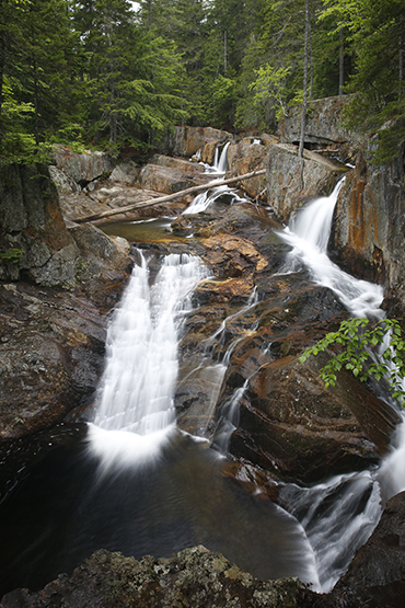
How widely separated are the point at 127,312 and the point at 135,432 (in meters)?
3.48

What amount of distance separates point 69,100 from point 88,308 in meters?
5.62

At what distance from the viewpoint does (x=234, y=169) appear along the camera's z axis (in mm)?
19003

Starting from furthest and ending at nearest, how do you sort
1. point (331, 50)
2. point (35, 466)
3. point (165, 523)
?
1. point (331, 50)
2. point (35, 466)
3. point (165, 523)

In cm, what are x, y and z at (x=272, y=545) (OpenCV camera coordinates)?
(92, 318, 412)

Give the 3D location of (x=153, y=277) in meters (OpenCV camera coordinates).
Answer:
(-1.58, -0.85, 10.11)

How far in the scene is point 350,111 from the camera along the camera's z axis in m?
6.67

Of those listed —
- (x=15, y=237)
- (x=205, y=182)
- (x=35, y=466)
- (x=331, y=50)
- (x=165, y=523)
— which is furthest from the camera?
(x=205, y=182)

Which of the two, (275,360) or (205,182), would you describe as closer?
(275,360)

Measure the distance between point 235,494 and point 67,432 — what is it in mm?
3426

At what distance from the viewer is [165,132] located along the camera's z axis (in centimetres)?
2502

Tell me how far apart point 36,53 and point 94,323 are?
626cm

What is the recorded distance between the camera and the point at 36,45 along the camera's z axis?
7141 mm

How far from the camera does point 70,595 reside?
252 cm

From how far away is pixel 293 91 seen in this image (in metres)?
18.1

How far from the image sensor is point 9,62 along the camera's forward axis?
6885 mm

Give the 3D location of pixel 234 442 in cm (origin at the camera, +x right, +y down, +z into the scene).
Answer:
(56, 241, 545)

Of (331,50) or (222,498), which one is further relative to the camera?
(331,50)

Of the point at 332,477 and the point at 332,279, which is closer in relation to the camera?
the point at 332,477

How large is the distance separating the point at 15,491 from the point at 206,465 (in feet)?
10.00

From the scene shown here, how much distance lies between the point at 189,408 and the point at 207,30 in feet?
123

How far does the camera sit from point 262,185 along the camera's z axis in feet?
50.9

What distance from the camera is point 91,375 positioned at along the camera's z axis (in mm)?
7098
